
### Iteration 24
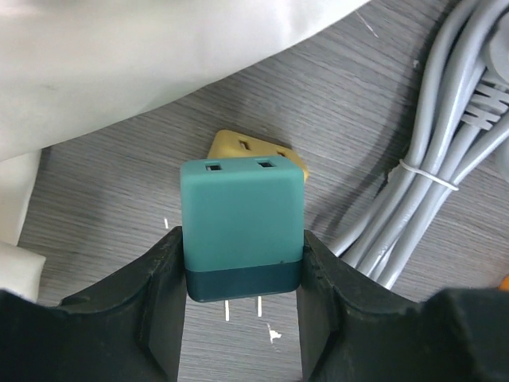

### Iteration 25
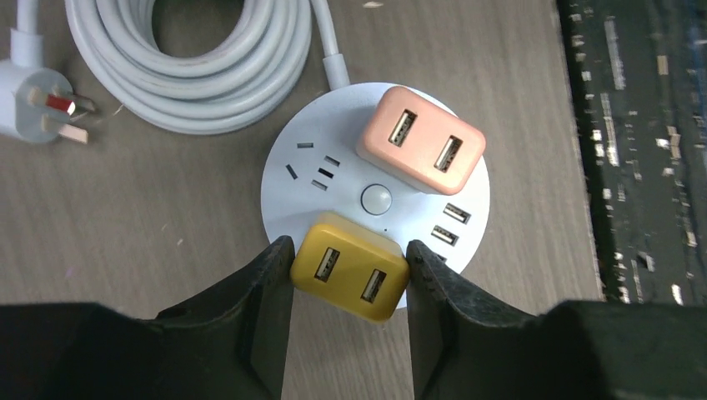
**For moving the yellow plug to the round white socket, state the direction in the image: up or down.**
up

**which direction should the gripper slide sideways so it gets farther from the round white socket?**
right

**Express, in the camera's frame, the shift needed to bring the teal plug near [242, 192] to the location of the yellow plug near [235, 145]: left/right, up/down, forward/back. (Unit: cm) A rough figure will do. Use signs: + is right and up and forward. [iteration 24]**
[0, 2, 3]

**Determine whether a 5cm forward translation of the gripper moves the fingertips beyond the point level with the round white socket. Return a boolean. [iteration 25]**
True

